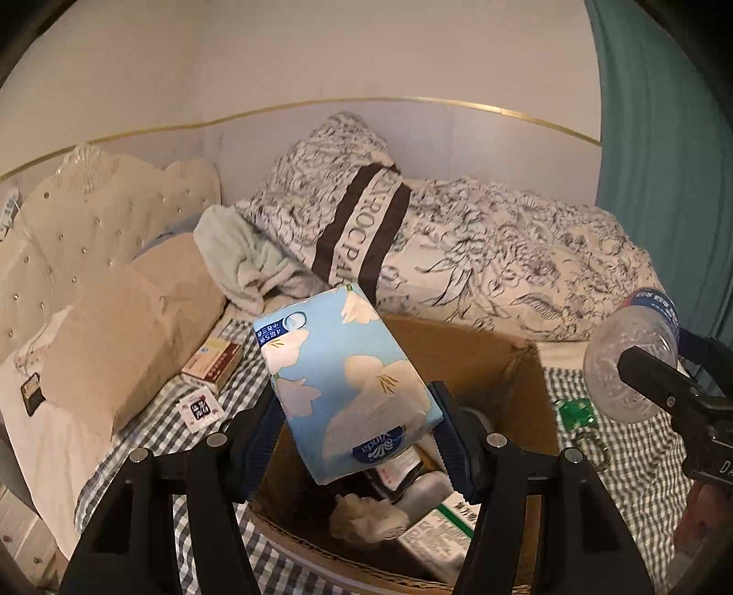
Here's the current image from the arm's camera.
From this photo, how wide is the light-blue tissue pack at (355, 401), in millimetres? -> Just about 49 millimetres.
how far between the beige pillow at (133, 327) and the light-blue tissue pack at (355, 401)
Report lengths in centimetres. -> About 48.4 centimetres, straight-line.
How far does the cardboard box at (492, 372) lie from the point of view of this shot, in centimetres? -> Approximately 32.5 centimetres.
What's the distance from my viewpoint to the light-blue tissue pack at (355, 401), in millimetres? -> Around 92 millimetres.
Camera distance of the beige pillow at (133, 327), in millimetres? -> Somewhere near 382 millimetres.
